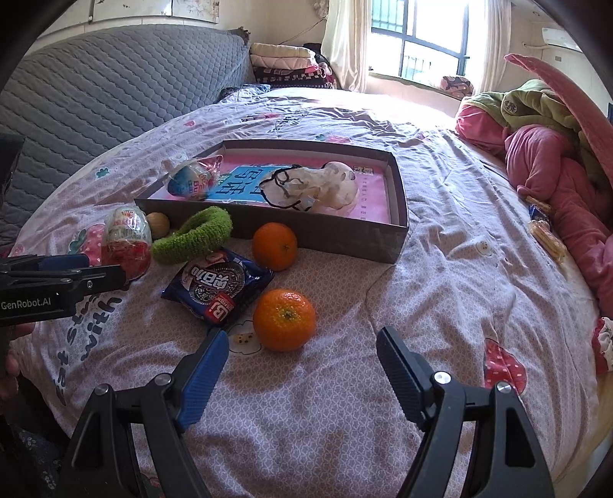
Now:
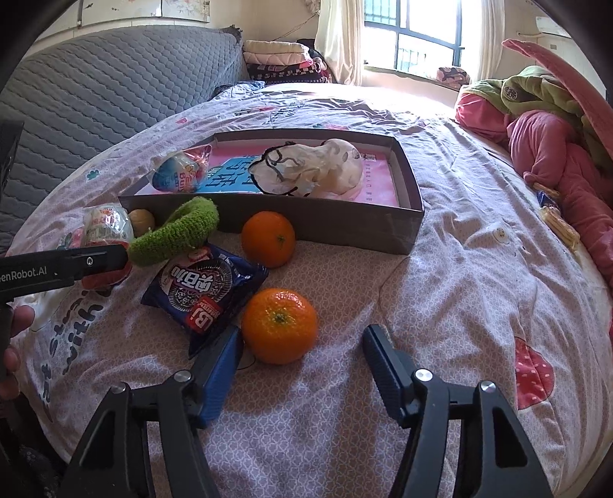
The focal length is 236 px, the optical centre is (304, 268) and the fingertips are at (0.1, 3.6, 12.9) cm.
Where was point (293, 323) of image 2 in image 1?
[299, 319]
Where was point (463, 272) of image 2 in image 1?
[441, 280]
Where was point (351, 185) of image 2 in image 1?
[347, 201]
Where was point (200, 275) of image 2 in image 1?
[217, 275]
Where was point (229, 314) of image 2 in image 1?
[240, 308]
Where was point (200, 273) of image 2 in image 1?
[217, 273]
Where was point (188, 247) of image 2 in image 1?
[207, 251]
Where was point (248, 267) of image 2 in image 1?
[258, 270]
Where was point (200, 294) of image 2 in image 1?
[217, 291]
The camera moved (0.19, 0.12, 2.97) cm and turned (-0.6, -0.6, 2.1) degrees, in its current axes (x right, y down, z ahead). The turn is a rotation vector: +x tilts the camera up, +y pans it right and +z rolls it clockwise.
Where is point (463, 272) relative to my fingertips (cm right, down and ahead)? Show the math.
In image 1: (441, 280)
Lens distortion: too large to triangulate
Depth ≈ 14.7 cm
Right of the camera ≈ 11.9 cm
Down from the camera ≈ 0.3 cm
From the fingertips = (right, down, depth) - fingertips = (11.9, 0.3, 14.7) - (0.1, 3.6, 12.9) = (11.8, -3.3, 1.8) cm
Between the fingers? no
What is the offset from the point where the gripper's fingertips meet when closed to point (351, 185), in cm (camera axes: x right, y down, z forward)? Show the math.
In image 1: (347, 201)
Lens distortion: too large to triangulate
Depth ≈ 16.1 cm
Right of the camera ≈ 3.4 cm
Down from the camera ≈ -6.0 cm
From the fingertips = (right, down, depth) - fingertips = (3.4, -6.0, 16.1) - (0.1, 3.6, 12.9) = (3.3, -9.6, 3.2) cm
Between the fingers? no
